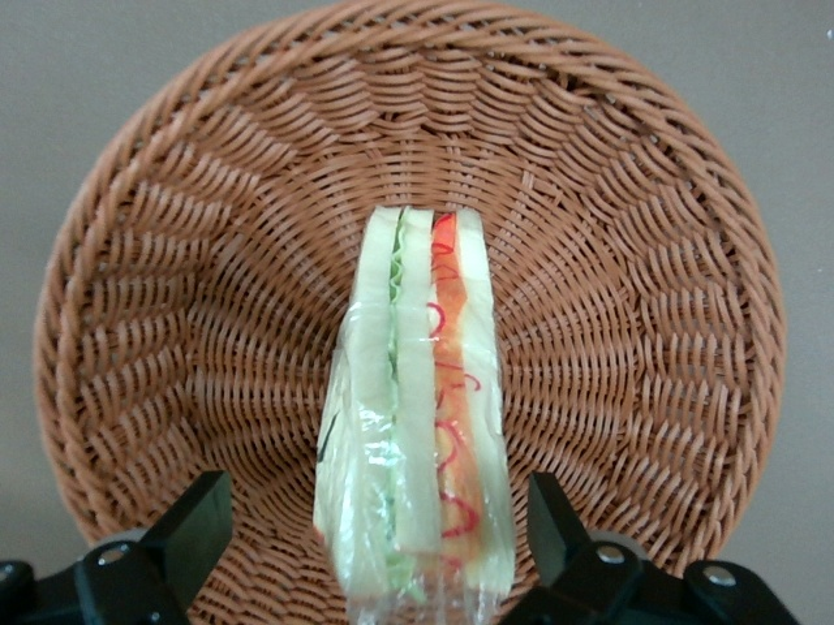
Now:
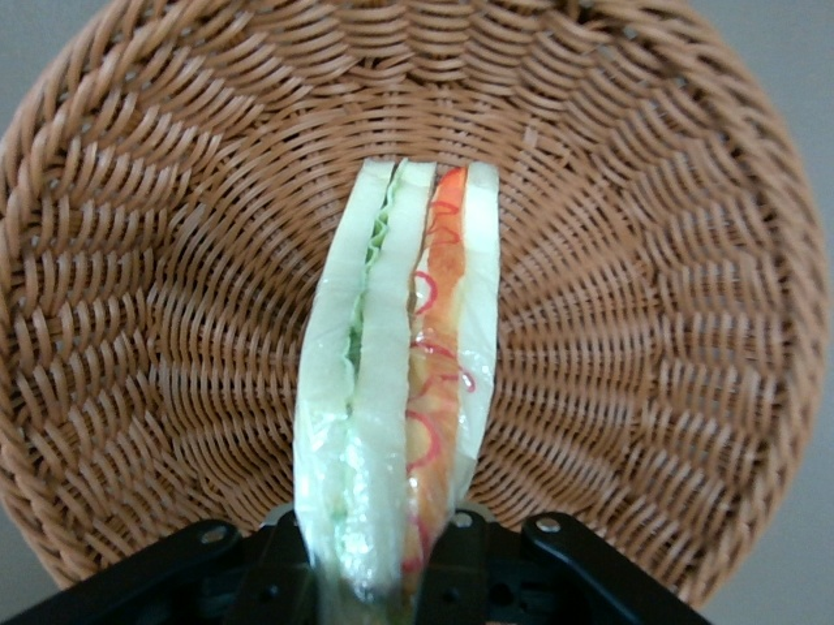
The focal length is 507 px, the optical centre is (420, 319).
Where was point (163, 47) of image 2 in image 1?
[222, 107]
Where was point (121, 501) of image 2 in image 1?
[161, 499]
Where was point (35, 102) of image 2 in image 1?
[115, 151]
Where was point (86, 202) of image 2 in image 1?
[145, 233]
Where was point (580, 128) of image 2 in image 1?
[570, 173]
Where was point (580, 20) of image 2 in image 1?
[569, 88]
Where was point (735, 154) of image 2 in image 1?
[701, 199]
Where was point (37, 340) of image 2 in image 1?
[98, 352]
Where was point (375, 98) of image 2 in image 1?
[394, 145]
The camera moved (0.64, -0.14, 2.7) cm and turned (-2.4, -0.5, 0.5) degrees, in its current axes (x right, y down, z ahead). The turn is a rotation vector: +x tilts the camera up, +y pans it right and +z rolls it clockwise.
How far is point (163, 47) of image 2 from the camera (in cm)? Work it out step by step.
In image 1: (222, 107)
Lens distortion: small
Corrected for the turn = (222, 107) rotated by (2.4, 0.5, -0.5) degrees = (221, 84)
Parallax in x = 221 − 163 = 58 px
Pixels from centre = 221 − 420 = -199 px
Depth = (focal length × move right − pixels from centre × move ahead) ÷ parallax = (507 × 0.64 − (-199) × 2.7) ÷ 58 = (324.48 − (-537.3)) ÷ 58 = 861.78 ÷ 58 = 14.9 cm
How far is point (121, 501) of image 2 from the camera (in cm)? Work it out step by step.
In image 1: (161, 499)
Lens distortion: small
Corrected for the turn = (161, 499) rotated by (2.4, 0.5, -0.5) degrees = (172, 477)
Parallax in x = 172 − 121 = 51 px
Pixels from centre = 172 − 420 = -248 px
Depth = (focal length × move right − pixels from centre × move ahead) ÷ parallax = (507 × 0.64 − (-248) × 2.7) ÷ 51 = (324.48 − (-669.6)) ÷ 51 = 994.08 ÷ 51 = 19.5 cm
